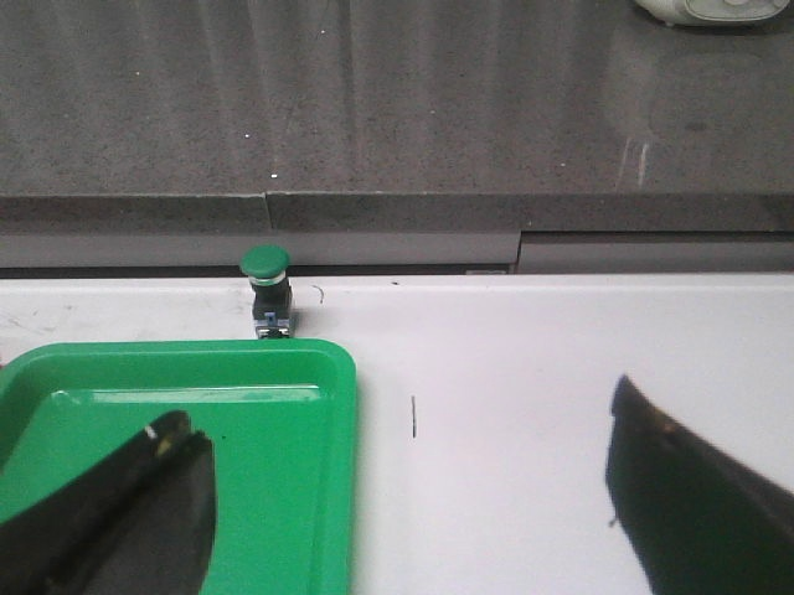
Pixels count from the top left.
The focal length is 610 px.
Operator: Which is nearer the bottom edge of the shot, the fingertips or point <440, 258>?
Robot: the fingertips
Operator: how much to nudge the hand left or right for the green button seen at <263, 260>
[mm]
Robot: left by 107 mm
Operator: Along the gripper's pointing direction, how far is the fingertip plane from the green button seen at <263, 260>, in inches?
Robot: 14.0 in
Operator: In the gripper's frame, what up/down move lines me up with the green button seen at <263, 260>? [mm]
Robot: down by 81 mm
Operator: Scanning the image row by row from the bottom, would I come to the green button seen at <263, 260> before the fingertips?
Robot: no
